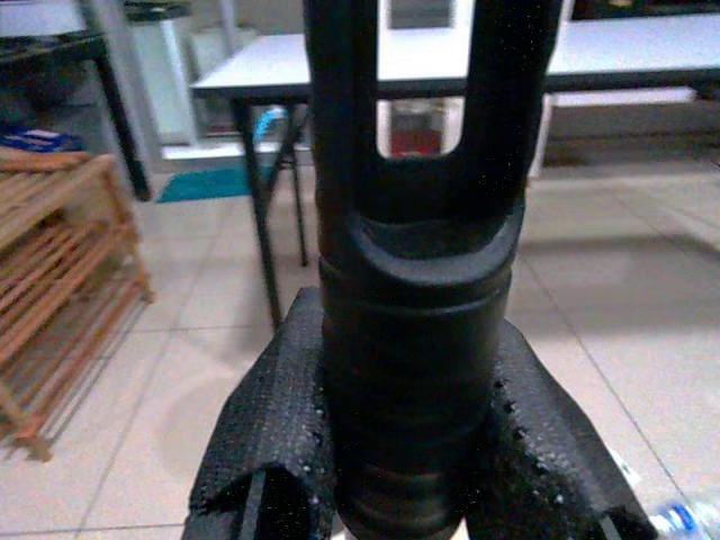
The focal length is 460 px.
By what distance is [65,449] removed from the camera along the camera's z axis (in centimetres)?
94.1

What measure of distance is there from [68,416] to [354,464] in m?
1.177

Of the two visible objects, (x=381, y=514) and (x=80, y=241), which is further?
(x=80, y=241)

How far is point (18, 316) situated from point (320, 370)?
1.128 m

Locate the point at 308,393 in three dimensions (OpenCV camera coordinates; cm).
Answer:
(-0.7, 1.7, 6.1)

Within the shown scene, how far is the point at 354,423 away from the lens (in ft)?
0.202

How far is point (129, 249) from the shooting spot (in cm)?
122.7

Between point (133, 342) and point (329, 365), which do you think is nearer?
point (329, 365)

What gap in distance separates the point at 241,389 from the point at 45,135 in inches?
59.82

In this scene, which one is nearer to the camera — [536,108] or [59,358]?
[536,108]

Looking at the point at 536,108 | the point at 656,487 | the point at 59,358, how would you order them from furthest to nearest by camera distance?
the point at 59,358 → the point at 656,487 → the point at 536,108

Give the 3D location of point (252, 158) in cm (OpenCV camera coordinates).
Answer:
(-17.7, -18.0, 76.6)

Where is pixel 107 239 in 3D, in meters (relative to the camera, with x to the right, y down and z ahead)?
(-0.628, -0.066, 1.144)

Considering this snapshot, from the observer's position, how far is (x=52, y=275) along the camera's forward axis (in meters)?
1.036

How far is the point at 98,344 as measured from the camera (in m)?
1.133

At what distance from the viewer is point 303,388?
0.062 metres

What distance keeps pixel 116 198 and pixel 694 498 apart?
4.591ft

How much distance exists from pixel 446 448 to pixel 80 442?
1.123 meters

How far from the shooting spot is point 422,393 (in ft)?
0.185

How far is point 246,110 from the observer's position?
0.720 metres

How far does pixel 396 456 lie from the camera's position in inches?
2.43

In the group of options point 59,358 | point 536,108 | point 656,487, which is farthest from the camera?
point 59,358

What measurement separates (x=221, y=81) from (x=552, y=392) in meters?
0.747
